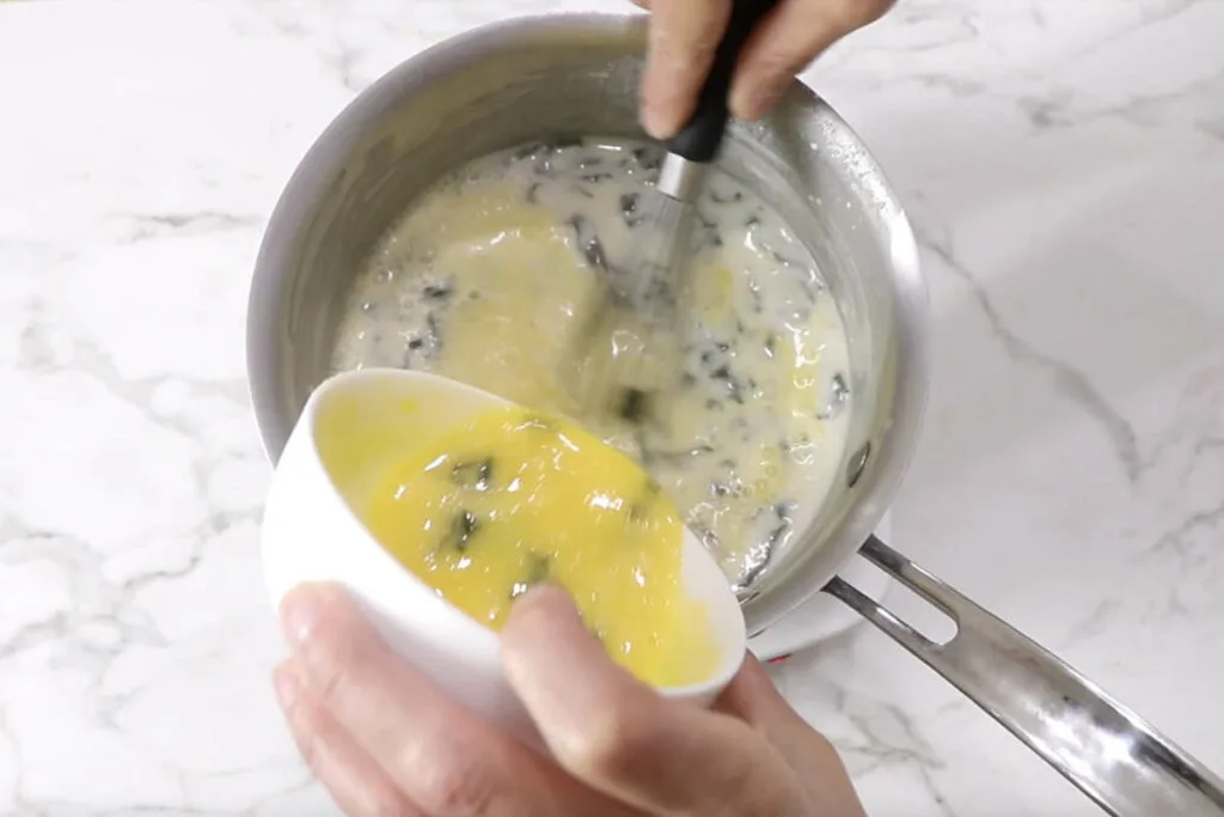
approx. length of the white ceramic bowl: 12 cm
camera-to-white ceramic bowl distance: 42 cm
